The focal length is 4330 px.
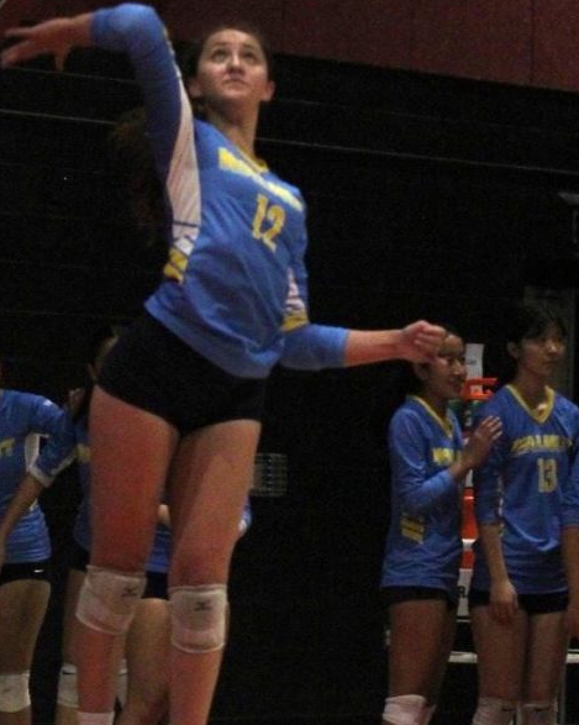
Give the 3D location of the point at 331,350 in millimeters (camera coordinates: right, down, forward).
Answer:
(98, -29, 10099)

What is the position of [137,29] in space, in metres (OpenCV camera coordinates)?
(-0.33, -0.73, 9.45)

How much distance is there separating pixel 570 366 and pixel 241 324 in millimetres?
16611

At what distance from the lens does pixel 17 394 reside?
16820 millimetres

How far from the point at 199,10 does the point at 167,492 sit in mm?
12604

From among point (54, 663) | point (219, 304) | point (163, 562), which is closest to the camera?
point (219, 304)

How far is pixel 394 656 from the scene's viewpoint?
50.7 feet

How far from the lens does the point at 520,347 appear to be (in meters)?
15.9

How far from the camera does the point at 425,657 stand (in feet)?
50.5

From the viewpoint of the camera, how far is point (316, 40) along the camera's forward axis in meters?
23.7

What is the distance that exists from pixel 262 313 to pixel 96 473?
1.73ft

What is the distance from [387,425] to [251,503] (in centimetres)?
640

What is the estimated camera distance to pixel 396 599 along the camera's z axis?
1550 cm

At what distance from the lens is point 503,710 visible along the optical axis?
15.6 m

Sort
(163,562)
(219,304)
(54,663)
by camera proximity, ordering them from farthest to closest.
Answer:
(54,663) → (163,562) → (219,304)

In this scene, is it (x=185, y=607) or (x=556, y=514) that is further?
(x=556, y=514)

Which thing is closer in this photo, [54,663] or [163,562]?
[163,562]

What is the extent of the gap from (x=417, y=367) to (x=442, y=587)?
0.79 m

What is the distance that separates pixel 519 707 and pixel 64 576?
669 cm

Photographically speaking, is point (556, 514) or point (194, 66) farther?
point (556, 514)

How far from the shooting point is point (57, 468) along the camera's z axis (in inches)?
636

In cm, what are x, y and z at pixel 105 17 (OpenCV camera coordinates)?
(-40, -76, 950)

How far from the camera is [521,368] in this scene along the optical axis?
15.9 metres
